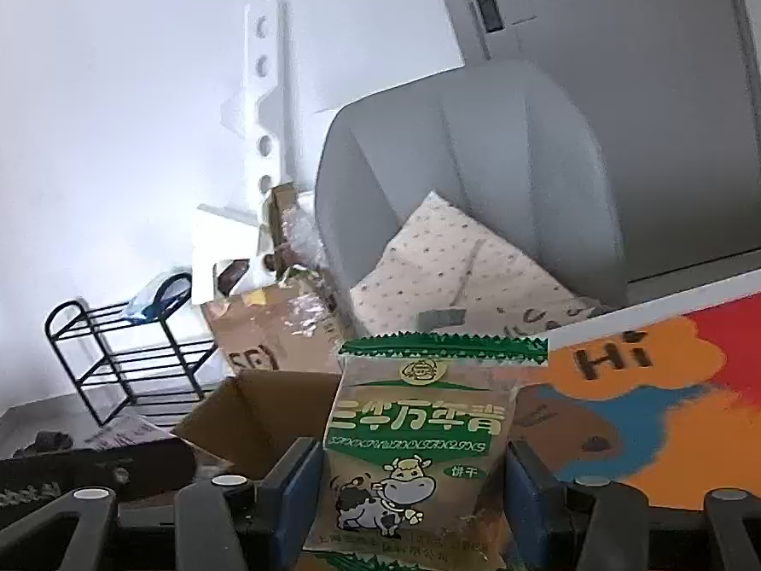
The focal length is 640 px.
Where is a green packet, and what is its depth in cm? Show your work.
Position in the image: (418, 428)
Endpoints: (326, 427), (500, 458)
Size in the image = √((500 - 326)² + (458 - 427)²) = 177 px
Actual size ≈ 3.9 cm
Depth = focal length · actual size / size in the image = 640 · 3.9 / 177 = 14.1 cm
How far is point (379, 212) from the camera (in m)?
1.035
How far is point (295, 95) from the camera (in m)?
1.789
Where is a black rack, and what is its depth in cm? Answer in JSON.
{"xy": [138, 370], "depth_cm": 224.4}
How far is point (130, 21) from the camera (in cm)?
170.4
